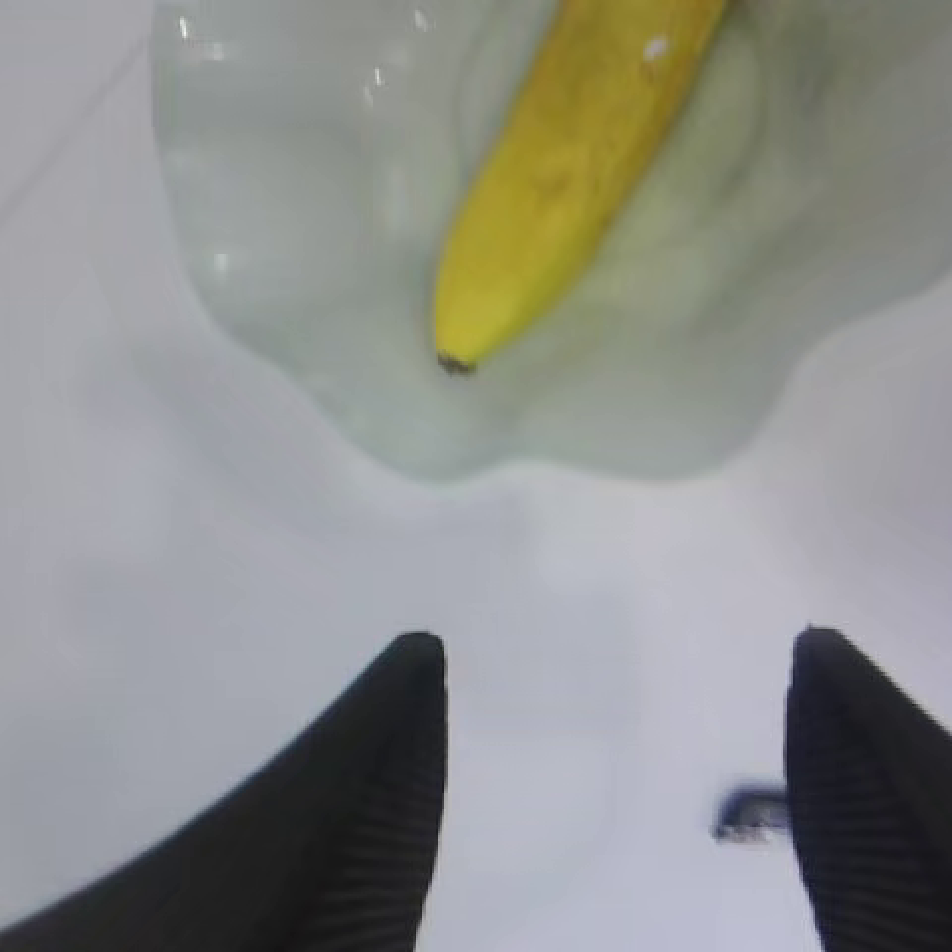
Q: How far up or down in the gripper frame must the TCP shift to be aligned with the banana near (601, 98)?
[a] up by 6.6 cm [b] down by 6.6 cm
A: a
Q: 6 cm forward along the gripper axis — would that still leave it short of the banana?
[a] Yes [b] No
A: a
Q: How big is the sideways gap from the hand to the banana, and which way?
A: Left by 0.2 cm.
